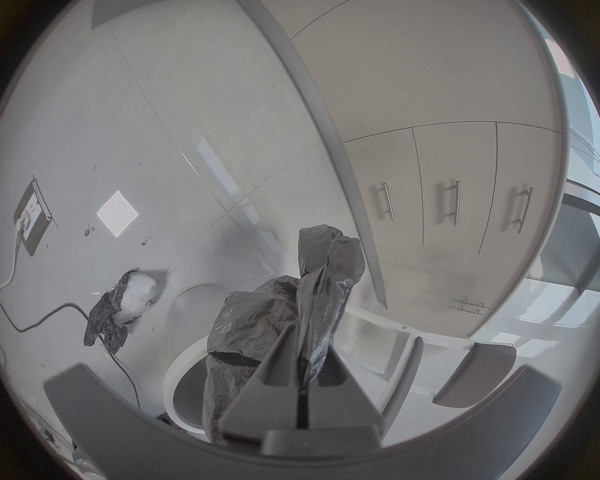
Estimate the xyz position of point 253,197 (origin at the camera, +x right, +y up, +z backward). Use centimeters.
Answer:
(-12.4, 11.6, -41.7)

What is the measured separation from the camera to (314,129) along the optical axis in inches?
20.77

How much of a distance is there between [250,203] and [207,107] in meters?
0.272

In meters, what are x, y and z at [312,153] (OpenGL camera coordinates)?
(0.044, 0.311, -0.538)

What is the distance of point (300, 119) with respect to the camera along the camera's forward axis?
0.479 meters

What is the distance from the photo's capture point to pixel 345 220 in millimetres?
732

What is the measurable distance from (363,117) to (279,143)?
0.260 m

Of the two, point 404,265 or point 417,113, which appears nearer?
point 417,113

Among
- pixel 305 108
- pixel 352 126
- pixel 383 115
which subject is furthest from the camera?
pixel 305 108

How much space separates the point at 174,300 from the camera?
1.006ft

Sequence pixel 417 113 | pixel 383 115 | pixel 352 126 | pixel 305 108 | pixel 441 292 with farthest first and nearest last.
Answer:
pixel 441 292
pixel 305 108
pixel 352 126
pixel 383 115
pixel 417 113

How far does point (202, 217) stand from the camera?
33.5cm

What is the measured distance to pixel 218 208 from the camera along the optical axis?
1.177 feet

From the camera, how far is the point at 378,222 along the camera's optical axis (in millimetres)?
628

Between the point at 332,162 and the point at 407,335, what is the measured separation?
0.687 m

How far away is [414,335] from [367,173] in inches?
21.55

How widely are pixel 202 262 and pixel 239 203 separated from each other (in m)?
0.172

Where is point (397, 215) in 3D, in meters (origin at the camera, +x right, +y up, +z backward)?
(0.364, 0.092, -0.545)

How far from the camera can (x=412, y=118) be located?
29.5 cm

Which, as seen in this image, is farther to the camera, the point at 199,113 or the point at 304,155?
the point at 304,155

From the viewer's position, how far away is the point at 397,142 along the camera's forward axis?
368 mm

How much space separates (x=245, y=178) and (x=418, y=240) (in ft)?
2.139

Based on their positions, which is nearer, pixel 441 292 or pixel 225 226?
pixel 225 226
